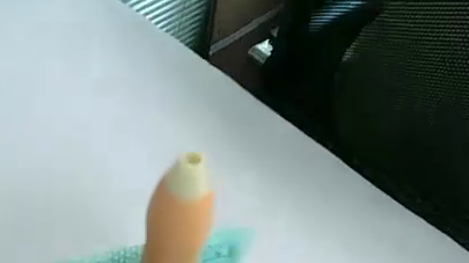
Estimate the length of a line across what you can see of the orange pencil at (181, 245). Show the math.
Actual size ≈ 1.4 cm
Edge pixels: (146, 240), (202, 248)
Size in pixels = √((202 − 146)² + (248 − 240)²) = 57 px
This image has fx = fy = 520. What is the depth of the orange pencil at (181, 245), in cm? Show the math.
Depth = focal length × actual size ÷ size in pixels = 520 × 1.4 ÷ 57 = 12.8 cm
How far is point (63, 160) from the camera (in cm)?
39.6
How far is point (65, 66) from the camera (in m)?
0.450
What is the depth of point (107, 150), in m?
0.410
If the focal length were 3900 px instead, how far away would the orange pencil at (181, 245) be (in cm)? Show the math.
Depth = focal length × actual size ÷ size in pixels = 3900 × 1.4 ÷ 57 = 95.8 cm
